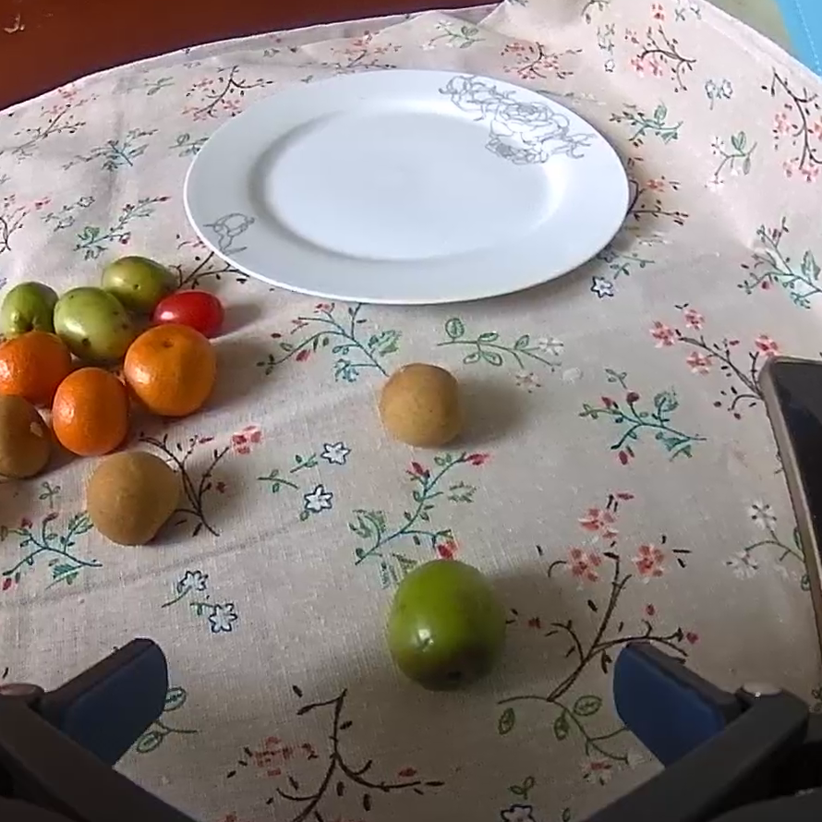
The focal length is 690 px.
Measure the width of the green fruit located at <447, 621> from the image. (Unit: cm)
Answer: approx. 2.9 cm
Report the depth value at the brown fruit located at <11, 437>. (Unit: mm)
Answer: approx. 207 mm
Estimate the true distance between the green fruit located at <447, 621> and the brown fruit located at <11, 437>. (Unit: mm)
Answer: approx. 156 mm
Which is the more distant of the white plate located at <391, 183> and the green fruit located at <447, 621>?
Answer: the white plate
